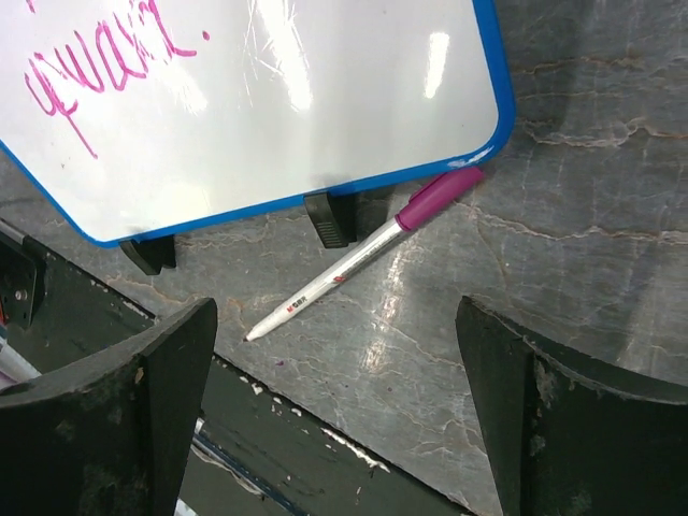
Query: If I'm looking through this camera, how far away is the point at <538, 330> in cm? Roughly is fine.
Result: 18
Query: How far is the point at <455, 476> from the point at <75, 471> in cm? Roughly is fine.
Result: 18
Query: How far off is the point at <455, 476> from whoever took this picture in cm? Roughly is fine.
Result: 21
Query: camera to the point at <669, 262> distance pls
Use cm. Roughly is fine.
Result: 16
Query: How far off is the point at <320, 43> from whoever took this picture in cm? Roughly is fine.
Result: 16
Query: I need to know which is nearer the camera, the point at <75, 471> or the point at <538, 434>.
Result: point at <75, 471>
Query: camera to the point at <446, 446> distance pls
Use cm. Roughly is fine.
Result: 21
